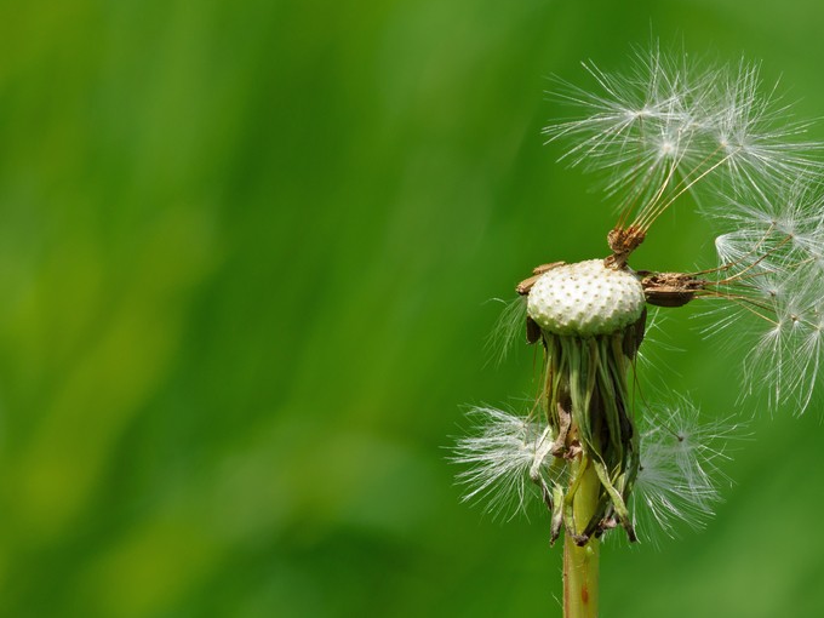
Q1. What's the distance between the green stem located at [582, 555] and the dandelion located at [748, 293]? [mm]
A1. 28

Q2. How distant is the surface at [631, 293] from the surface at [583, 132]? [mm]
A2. 38

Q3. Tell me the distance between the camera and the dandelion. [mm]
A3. 172

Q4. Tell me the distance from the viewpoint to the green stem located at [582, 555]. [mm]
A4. 156

